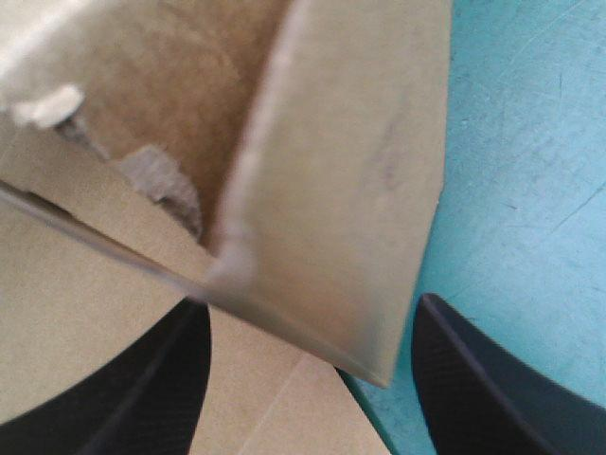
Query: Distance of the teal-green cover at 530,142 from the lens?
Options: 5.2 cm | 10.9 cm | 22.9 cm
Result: 22.9 cm
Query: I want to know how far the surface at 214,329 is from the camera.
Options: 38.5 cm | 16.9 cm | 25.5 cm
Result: 25.5 cm
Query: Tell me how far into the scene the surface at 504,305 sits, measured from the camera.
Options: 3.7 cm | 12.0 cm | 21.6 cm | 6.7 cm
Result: 21.6 cm
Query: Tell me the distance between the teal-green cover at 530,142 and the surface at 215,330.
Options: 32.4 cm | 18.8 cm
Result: 18.8 cm
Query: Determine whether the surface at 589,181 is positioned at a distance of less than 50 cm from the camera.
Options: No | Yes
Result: Yes
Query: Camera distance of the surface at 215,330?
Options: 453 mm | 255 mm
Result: 255 mm
